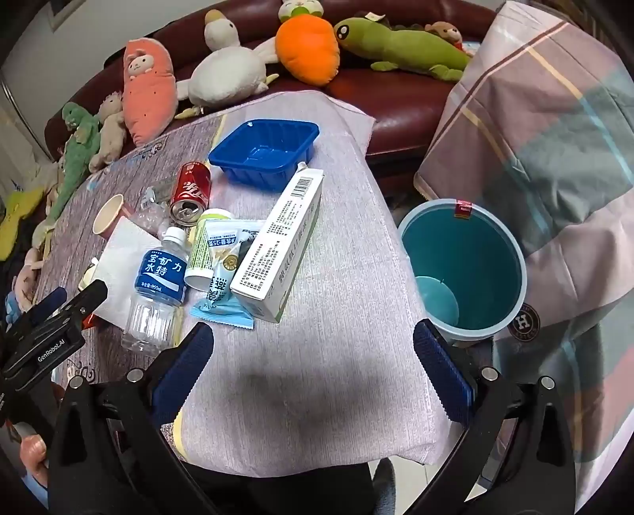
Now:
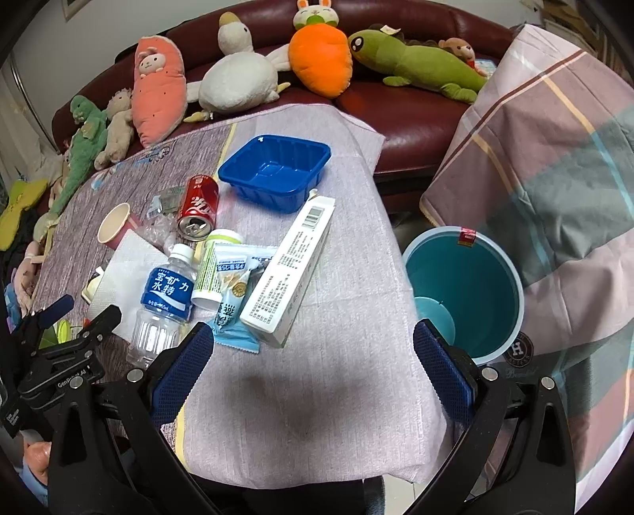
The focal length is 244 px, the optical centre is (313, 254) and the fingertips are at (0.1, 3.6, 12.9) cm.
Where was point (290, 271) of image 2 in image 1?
[280, 238]
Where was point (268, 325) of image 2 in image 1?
[259, 292]
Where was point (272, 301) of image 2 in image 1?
[262, 268]
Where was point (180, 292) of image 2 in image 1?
[173, 273]
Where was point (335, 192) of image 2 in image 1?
[325, 169]
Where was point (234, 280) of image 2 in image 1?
[225, 253]
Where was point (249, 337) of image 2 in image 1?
[242, 312]
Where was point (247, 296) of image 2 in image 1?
[237, 267]
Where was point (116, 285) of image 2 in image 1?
[111, 272]
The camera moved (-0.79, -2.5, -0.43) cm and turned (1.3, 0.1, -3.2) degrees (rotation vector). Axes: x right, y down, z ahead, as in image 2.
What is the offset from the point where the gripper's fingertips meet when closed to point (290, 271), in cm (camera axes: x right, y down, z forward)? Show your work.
Same point in image 1: (280, 238)
Lens distortion: small
Corrected for the turn = (280, 238) rotated by (-1.3, -0.1, 3.2) degrees = (280, 242)
Shift in y = 242 − 271 = -29 px
Pixels from centre = 242 − 254 = -12 px
Depth = (focal length × move down − pixels from centre × move ahead) ÷ shift = (244 × (-2.5) − (-12) × (-0.43)) ÷ (-29) = (-610 − 5.16) ÷ (-29) = -615.16 ÷ (-29) = 21.2 cm
Right of the camera = (x − centre x) × depth ÷ focal length = (290 − 313) × 21.2 ÷ 244 = -2.0 cm
Down from the camera = (y − centre y) × depth ÷ focal length = (271 − 254) × 21.2 ÷ 244 = 1.5 cm
Offset = (right, down, depth) − fingertips = (-2.0, 1.5, 21.2) − (0.1, 3.6, 12.9) = (-2.1, -2.1, 8.3) cm
Between the fingers? no
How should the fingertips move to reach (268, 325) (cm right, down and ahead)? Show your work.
Same point in image 1: (259, 292)
Lens distortion: too large to triangulate
Estimated depth ≈ 18.2 cm
Right of the camera ≈ -3.5 cm
Down from the camera ≈ 5.5 cm
Offset = (right, down, depth) − fingertips = (-3.5, 5.5, 18.2) − (0.1, 3.6, 12.9) = (-3.6, 1.9, 5.3) cm
Between the fingers? no
